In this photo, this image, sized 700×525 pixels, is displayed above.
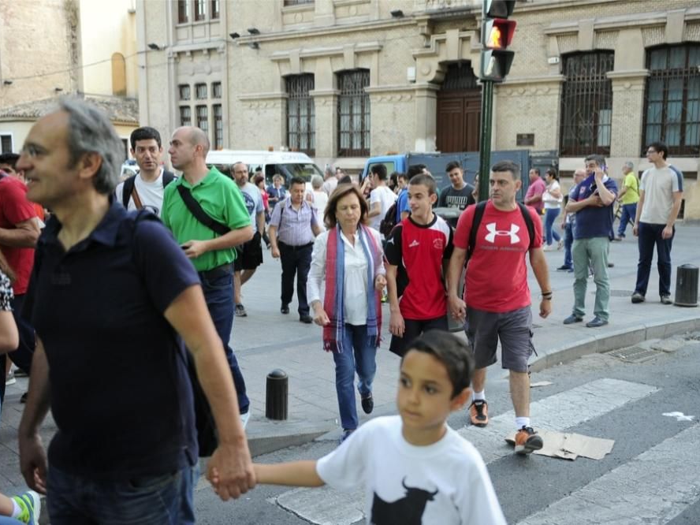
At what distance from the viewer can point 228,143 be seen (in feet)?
104

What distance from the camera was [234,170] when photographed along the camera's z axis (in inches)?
411

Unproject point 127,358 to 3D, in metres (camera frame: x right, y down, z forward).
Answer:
(-0.64, 0.28, 2.12)

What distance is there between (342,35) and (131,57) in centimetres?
2677

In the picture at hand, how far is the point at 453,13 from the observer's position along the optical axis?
24.2 m

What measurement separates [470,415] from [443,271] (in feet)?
3.78

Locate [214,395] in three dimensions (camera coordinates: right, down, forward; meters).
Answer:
(-0.41, 0.40, 2.19)

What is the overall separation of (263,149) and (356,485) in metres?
28.7

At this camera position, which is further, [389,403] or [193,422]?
[389,403]

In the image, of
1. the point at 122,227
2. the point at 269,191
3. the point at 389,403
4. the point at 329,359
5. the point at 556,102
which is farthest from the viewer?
the point at 556,102

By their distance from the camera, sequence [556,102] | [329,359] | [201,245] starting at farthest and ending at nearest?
1. [556,102]
2. [329,359]
3. [201,245]

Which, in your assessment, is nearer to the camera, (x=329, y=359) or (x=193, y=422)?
(x=193, y=422)

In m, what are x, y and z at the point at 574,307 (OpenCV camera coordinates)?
(2.79, 0.56, 9.01)

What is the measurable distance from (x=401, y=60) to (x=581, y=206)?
18530 mm

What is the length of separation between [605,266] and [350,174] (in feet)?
63.4

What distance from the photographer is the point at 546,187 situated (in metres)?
16.2

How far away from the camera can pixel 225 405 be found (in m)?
2.19

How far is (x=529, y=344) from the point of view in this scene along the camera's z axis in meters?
5.25

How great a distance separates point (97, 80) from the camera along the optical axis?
46.9 metres

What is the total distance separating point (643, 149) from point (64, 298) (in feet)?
72.2

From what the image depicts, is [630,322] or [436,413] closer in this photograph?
[436,413]

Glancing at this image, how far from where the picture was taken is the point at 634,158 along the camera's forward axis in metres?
21.5

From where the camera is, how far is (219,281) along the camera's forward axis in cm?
496
